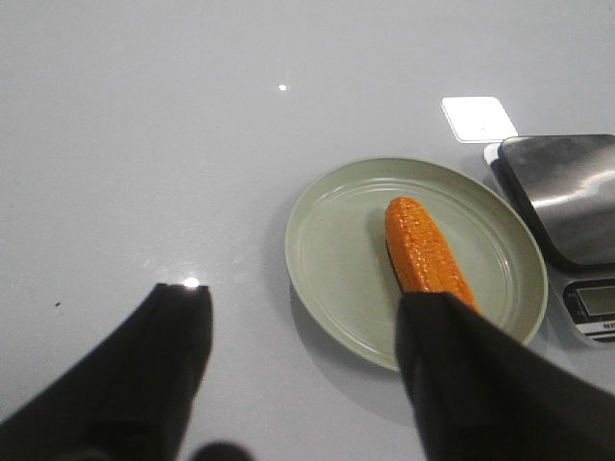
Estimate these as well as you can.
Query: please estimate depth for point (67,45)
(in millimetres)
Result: 538 mm
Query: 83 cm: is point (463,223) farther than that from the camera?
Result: no
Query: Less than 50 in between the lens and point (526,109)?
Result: yes
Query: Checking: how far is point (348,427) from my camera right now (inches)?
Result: 11.8 in
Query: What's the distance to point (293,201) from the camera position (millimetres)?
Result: 415 mm
